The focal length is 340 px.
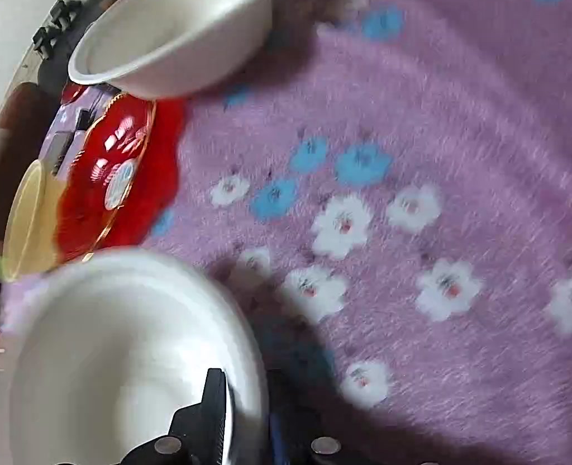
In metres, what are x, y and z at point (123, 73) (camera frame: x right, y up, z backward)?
(-0.084, 0.091, -0.160)

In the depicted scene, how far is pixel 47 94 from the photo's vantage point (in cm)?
146.0

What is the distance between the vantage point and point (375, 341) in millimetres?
111

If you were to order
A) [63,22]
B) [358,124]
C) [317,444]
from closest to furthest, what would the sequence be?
[317,444]
[358,124]
[63,22]

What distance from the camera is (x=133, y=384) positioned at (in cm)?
13.9

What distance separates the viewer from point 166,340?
0.14 m

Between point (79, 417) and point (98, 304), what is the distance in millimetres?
57

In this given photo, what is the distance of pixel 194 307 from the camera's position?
0.412 feet

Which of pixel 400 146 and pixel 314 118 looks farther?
pixel 314 118

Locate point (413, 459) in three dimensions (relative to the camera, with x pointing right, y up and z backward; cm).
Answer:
(4.4, -7.0, -8.7)

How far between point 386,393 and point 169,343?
9.6cm

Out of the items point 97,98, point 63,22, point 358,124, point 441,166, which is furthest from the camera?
point 63,22

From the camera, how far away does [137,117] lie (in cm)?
27.0

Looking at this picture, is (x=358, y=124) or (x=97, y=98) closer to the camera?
(x=358, y=124)

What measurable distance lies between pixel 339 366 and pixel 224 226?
9.5 cm

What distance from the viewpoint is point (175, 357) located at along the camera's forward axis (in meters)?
0.14

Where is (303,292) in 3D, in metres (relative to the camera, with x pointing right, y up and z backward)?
(0.007, -0.023, -0.135)

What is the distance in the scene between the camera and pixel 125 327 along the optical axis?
143 millimetres

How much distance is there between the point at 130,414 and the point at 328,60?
20.8cm

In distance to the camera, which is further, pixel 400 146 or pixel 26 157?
pixel 26 157

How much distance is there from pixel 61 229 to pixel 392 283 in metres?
0.31

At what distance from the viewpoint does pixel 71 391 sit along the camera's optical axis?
12.8cm

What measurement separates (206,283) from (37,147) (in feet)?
5.71
